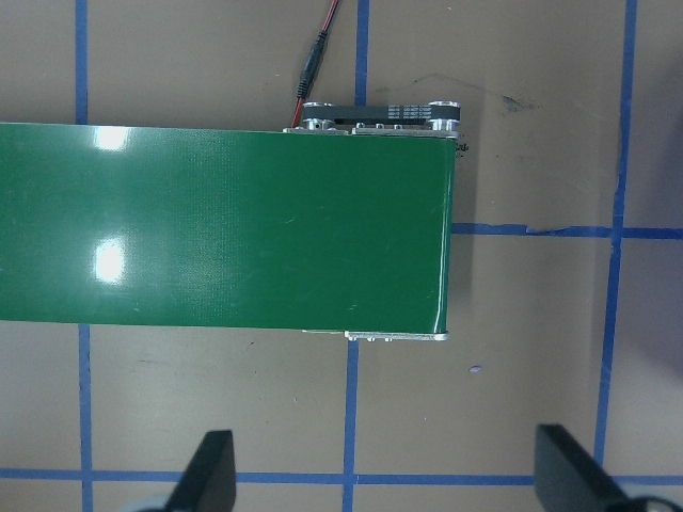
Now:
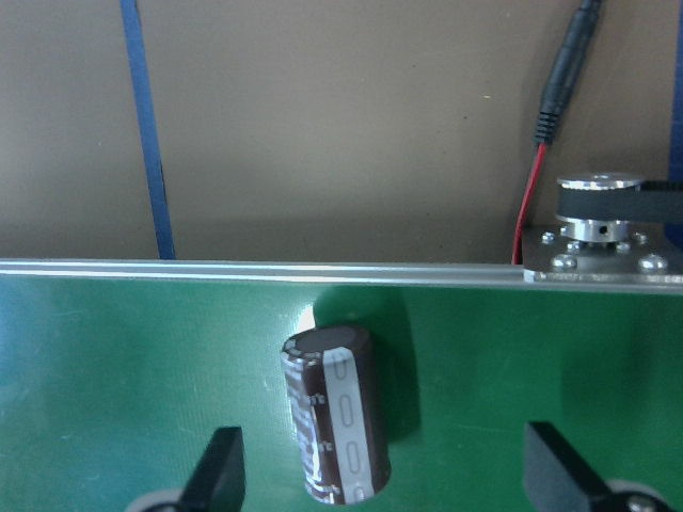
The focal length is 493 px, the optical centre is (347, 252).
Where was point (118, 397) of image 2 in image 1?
[58, 202]
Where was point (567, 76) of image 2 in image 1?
[310, 67]
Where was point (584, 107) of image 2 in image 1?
[319, 84]
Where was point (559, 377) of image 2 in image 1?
[296, 175]
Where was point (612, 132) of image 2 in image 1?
[331, 97]
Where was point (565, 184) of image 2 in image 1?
[303, 104]
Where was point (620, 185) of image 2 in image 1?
[323, 104]
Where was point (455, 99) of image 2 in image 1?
[262, 74]
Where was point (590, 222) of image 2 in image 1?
[313, 120]
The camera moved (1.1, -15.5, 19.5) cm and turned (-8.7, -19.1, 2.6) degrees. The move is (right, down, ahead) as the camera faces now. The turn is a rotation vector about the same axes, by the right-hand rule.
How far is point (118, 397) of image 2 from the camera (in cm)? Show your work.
Match in image 1: (58, 202)
Lens distortion: small
Without the rotation = (58, 202) rotated by (8.7, 19.1, -2.6) degrees = (242, 144)
Shift in y = 144 - 397 = -253 px
Pixels from centre = 144 - 252 = -108 px
Depth = (focal length · move down - pixels from centre · move ahead) / shift = (493 · (-15.5) - (-108) · 19.5) / (-253) = (-7641.5 - (-2106)) / (-253) = -5535.5 / (-253) = 21.9 cm
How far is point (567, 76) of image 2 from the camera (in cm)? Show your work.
Match in image 1: (310, 67)
Lens distortion: small
Without the rotation = (310, 67) rotated by (8.7, 19.1, -2.6) degrees = (470, -34)
Shift in y = -34 - 76 = -110 px
Pixels from centre = -34 - 252 = -286 px
Depth = (focal length · move down - pixels from centre · move ahead) / shift = (493 · (-15.5) - (-286) · 19.5) / (-110) = (-7641.5 - (-5577)) / (-110) = -2064.5 / (-110) = 18.8 cm
